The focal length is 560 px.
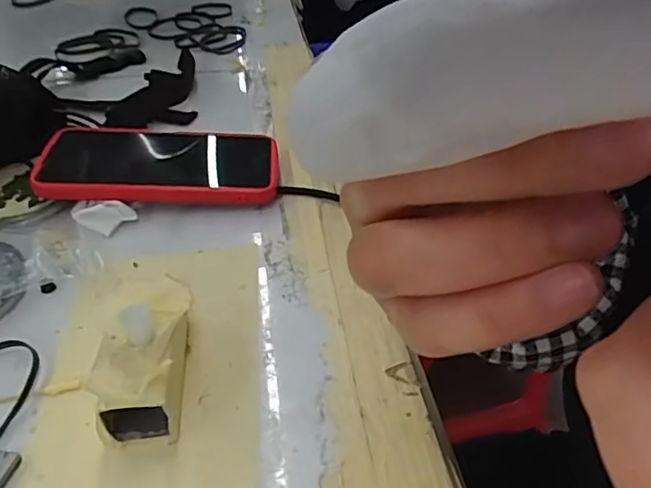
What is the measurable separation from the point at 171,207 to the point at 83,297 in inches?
3.66

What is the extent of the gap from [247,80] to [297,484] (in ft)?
1.424

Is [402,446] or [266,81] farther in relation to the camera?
[266,81]

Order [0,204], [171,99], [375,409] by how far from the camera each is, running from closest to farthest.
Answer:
[375,409] → [0,204] → [171,99]

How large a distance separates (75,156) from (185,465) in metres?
0.365

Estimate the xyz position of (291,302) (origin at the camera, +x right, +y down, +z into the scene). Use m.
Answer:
(-0.021, 0.036, 0.342)

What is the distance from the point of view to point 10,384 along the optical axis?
29.7cm

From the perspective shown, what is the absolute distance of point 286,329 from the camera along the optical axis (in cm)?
32.5

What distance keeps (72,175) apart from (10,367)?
0.939ft

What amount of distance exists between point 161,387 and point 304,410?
0.240ft

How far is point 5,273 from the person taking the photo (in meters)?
0.350

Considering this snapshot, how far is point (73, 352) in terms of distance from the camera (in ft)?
1.030

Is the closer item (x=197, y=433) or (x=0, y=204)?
(x=197, y=433)

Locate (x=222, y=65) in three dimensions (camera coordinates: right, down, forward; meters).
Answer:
(-0.112, -0.193, 0.610)

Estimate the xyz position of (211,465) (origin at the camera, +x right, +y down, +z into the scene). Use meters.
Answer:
(-0.053, 0.103, 0.262)

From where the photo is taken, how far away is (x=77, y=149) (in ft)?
1.710

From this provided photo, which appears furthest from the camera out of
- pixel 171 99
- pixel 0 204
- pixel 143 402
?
pixel 171 99

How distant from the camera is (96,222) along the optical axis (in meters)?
0.386

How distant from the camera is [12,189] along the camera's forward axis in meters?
0.432

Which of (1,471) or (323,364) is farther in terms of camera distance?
(323,364)

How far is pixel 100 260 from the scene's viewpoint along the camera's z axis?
35.4 centimetres

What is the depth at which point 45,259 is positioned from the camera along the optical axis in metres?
0.349

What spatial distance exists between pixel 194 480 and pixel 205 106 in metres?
0.368
